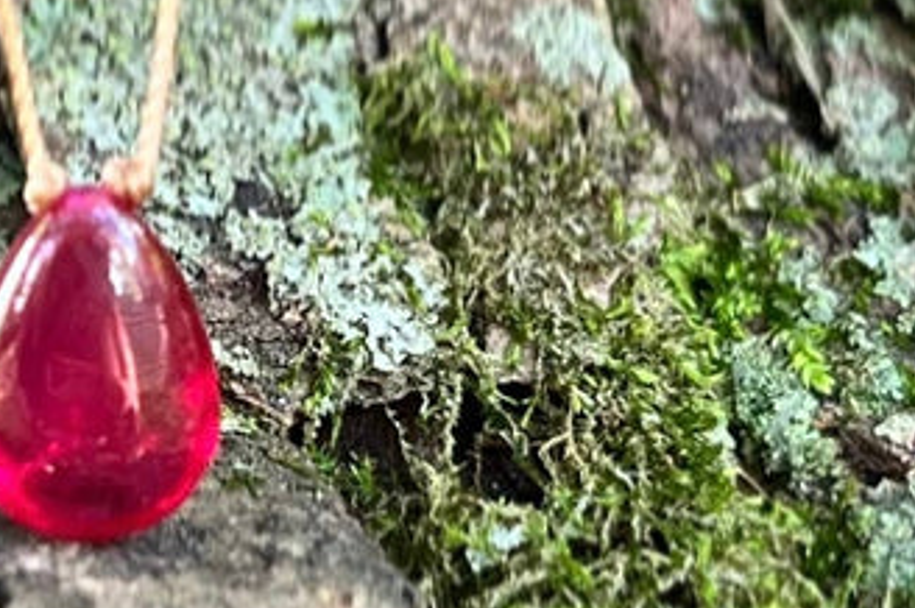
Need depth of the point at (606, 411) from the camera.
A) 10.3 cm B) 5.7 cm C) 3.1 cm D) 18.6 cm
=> A
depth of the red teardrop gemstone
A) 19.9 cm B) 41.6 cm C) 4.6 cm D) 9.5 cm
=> D
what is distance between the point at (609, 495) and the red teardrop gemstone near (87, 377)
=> 2.1 cm
